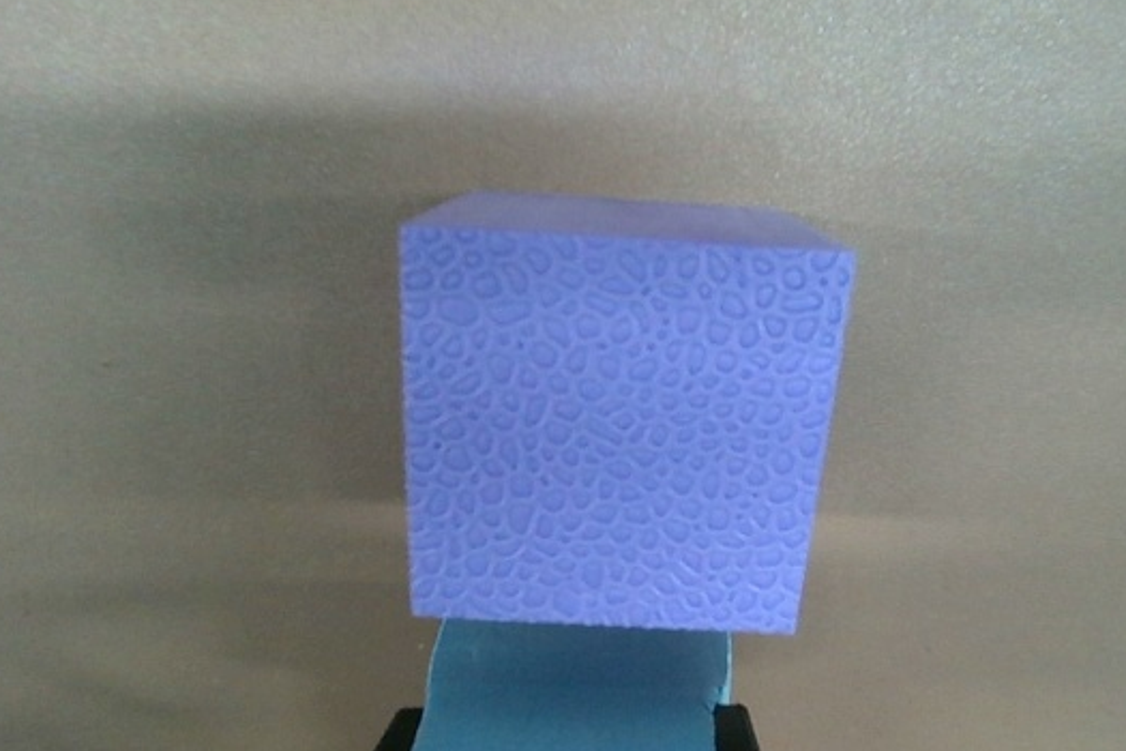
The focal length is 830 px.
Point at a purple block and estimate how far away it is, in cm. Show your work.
Location: (618, 365)
Endpoints: (406, 402), (828, 423)
Apparent size = √((828 - 406)² + (423 - 402)²) = 423 px
Real size ≈ 5.7 cm
Distance from the camera = focal length · real size / apparent size = 830 · 5.7 / 423 = 11.2 cm
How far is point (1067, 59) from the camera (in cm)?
15.2
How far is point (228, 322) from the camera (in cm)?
17.1
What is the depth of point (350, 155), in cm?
15.9
